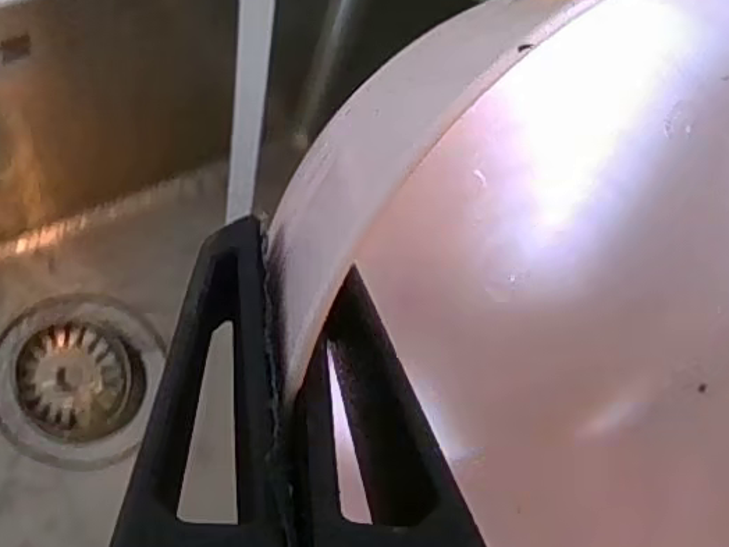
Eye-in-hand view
How far away from the viewer does the surface at (x=95, y=227) sit (mm)? Tell me briefly. 599 mm, roughly.
Can you tell if the surface at (x=195, y=134) is closer to the camera than the surface at (x=67, y=471)? No.
I'd like the distance from the camera to the surface at (x=66, y=138). In mm, please. Tell me briefly. The depth is 525 mm.
Work out how far the surface at (x=75, y=230) is from the camera's viewpoint. In mm, please. Tell me briefly. Estimated at 592 mm.
